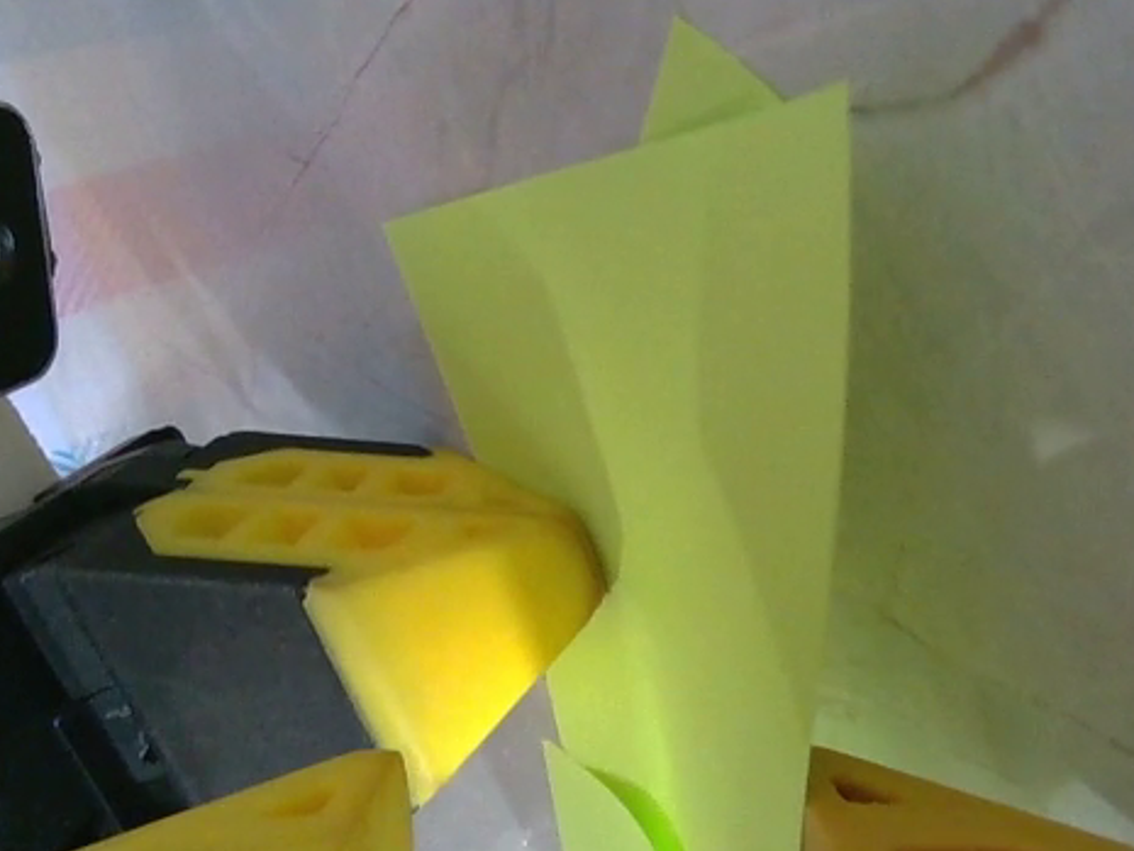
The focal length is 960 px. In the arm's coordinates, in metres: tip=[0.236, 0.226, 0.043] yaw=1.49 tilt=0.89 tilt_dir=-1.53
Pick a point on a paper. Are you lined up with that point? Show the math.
Paper: at (632, 313)
Where the gripper would land, going straight down: (779, 660)
Offset right in the image ~ -0.027 m
Offset up in the image ~ 0.033 m
Image right, in the arm's axes = (cos(yaw), sin(yaw)) = (cos(1.49), sin(1.49)) = (0.081, 0.997)
Image up, in the arm's axes = (-sin(yaw), cos(yaw)) = (-0.997, 0.081)
Move = offset right * image right + offset up * image up = -0.027 * (0.081, 0.997) + 0.033 * (-0.997, 0.081) = (-0.035, -0.024) m
Target = tip + move = (0.236, 0.226) + (-0.035, -0.024) = (0.201, 0.202) m
Distance to move = sqrt((-0.035)**2 + (-0.024)**2) = 0.042 m
Lined up (within 0.02 m)? 0.042 >= 0.02, so no
